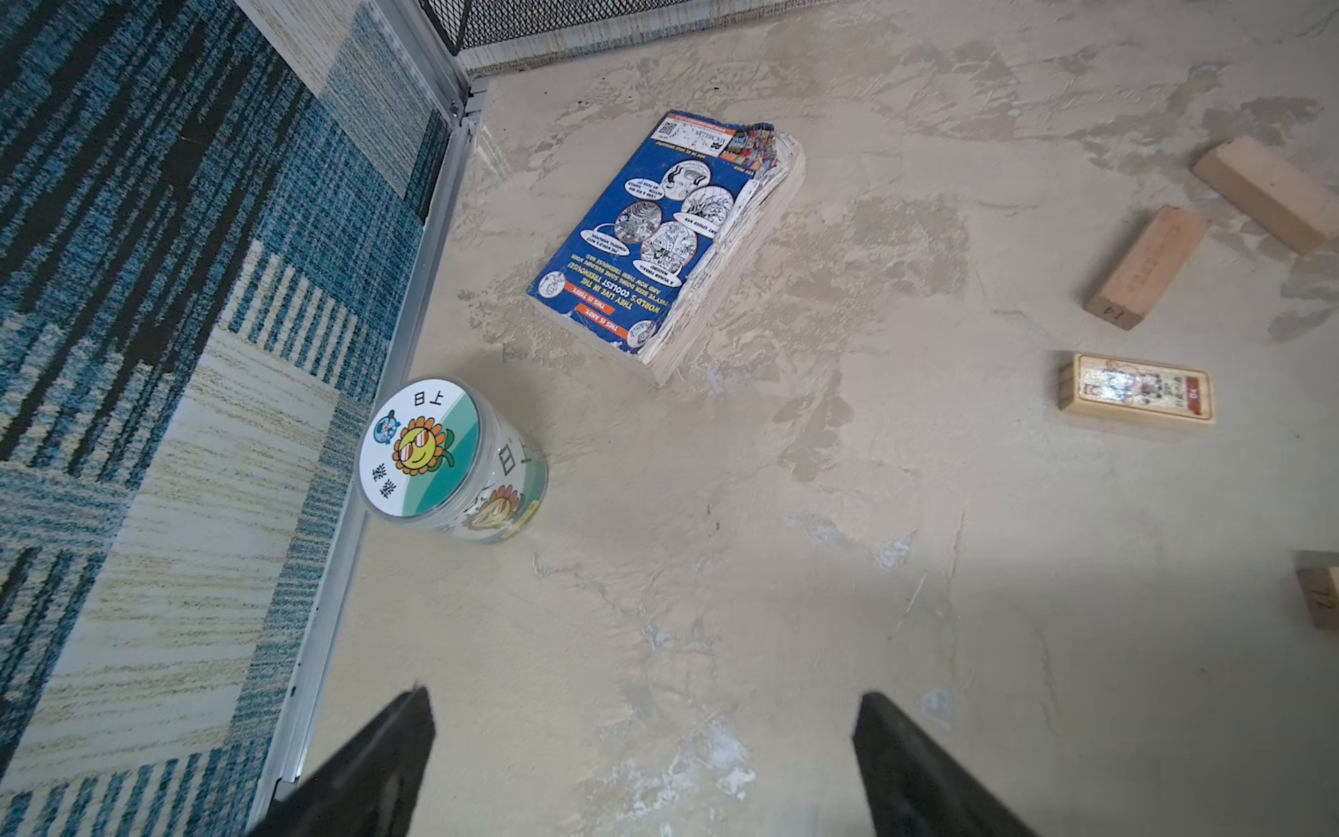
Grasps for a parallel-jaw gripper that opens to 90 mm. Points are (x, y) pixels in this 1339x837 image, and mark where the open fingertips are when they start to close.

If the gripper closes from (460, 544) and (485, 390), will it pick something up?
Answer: Yes

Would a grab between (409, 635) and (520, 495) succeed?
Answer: No

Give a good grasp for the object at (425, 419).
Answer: [[411, 538], [517, 416]]

